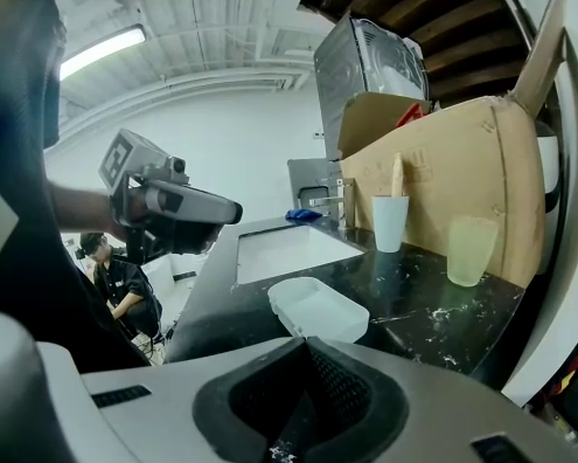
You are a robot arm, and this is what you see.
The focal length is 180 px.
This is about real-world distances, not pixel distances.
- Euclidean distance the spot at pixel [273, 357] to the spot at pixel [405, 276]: 27.0 centimetres.
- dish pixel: [318, 308]
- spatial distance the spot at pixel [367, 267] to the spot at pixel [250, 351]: 28.3 centimetres.
